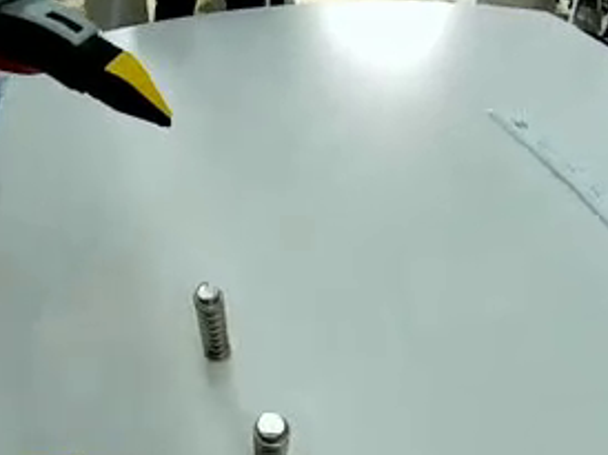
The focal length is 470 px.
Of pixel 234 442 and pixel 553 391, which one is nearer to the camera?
pixel 234 442

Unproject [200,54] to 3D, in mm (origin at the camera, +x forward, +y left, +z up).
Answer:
(599, 136, 237)

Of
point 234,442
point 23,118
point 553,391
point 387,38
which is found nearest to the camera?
point 234,442

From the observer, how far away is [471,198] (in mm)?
399

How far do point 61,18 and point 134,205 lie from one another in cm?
17.6

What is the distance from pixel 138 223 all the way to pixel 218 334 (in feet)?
0.46

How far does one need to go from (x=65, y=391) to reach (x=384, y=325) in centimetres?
20.4

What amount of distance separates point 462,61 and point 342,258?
46.1 cm

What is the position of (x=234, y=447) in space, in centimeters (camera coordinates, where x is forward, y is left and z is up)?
(22.9, 3.6, -11.7)

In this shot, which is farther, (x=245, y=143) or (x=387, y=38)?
(x=387, y=38)

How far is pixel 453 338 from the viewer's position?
0.29m

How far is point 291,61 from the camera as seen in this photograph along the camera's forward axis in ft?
1.93

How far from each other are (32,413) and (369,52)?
0.60 m

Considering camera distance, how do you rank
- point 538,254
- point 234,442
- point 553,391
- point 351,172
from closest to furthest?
point 234,442, point 553,391, point 538,254, point 351,172

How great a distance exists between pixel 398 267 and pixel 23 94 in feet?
1.68

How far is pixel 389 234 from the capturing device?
35.7cm

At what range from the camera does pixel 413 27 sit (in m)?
0.74

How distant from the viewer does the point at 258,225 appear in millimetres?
357

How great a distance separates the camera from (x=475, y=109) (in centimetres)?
52.6

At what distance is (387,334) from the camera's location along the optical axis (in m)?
0.29

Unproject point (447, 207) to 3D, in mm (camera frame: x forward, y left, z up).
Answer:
(387, -122, 17)

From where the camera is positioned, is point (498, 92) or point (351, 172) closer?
point (351, 172)

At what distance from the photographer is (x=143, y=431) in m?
0.23
